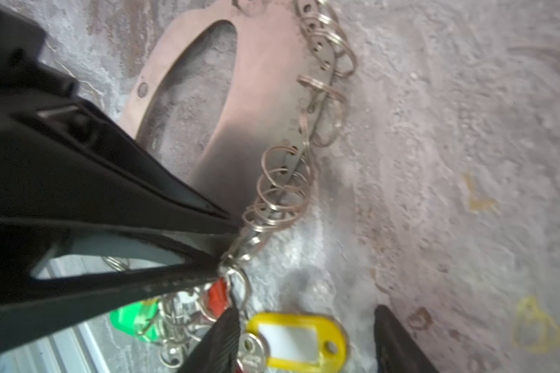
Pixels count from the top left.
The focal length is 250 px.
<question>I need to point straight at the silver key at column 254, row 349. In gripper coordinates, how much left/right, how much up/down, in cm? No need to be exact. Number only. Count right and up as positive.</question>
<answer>-2, -3</answer>
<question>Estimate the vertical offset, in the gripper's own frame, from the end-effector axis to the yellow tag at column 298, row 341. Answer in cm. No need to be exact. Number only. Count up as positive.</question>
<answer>-2</answer>
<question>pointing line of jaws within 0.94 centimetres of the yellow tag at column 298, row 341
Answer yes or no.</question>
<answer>no</answer>
